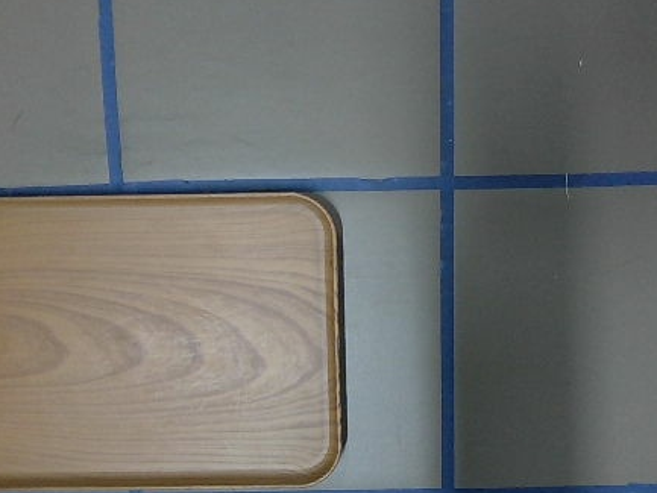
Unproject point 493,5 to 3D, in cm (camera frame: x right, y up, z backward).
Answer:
(11.7, 17.1, -49.2)

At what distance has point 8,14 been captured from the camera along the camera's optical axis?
52.4cm

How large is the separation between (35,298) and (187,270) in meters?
0.116

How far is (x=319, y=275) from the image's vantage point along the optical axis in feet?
1.716

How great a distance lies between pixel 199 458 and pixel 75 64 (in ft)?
1.005

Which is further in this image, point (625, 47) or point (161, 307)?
point (161, 307)

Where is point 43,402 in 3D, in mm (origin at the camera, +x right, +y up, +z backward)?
(-216, -119, -553)

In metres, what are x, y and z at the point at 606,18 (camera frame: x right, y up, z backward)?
(0.197, 0.162, -0.485)

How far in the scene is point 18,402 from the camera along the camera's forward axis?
55.4cm

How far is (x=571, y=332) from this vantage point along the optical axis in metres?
0.512

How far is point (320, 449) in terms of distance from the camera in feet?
1.764

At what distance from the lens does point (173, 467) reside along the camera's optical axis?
1.804 ft

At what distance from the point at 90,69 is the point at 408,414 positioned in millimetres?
345

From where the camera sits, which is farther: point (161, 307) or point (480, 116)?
point (161, 307)

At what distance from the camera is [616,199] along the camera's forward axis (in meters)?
0.498

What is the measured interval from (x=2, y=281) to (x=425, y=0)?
1.224 feet

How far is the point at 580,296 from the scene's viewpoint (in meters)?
0.508

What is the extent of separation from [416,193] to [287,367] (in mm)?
163

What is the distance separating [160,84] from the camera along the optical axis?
520 millimetres

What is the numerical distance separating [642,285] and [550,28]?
0.656 feet

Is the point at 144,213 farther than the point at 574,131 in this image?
Yes
